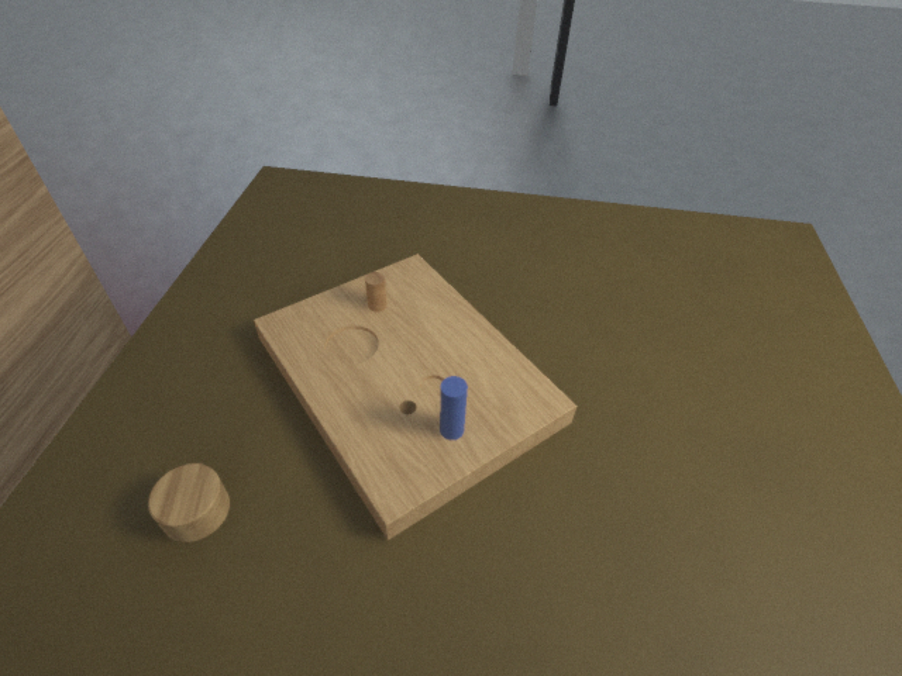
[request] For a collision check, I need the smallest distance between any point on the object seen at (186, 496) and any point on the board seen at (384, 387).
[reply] approx. 6 centimetres
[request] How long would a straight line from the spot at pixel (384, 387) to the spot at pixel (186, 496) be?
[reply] approx. 13 centimetres
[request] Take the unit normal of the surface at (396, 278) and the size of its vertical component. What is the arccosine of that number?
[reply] approx. 0°
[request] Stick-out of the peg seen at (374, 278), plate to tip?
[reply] approx. 3 centimetres
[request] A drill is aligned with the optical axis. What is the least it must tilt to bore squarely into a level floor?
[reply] approx. 44°
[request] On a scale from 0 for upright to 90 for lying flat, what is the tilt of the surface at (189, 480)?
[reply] approx. 90°
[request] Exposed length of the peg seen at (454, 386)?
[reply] approx. 4 centimetres
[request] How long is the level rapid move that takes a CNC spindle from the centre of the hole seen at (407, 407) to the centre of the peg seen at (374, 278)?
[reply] approx. 10 centimetres
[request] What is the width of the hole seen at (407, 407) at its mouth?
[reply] approx. 1 centimetre
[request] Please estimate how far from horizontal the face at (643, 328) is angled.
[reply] approx. 0°
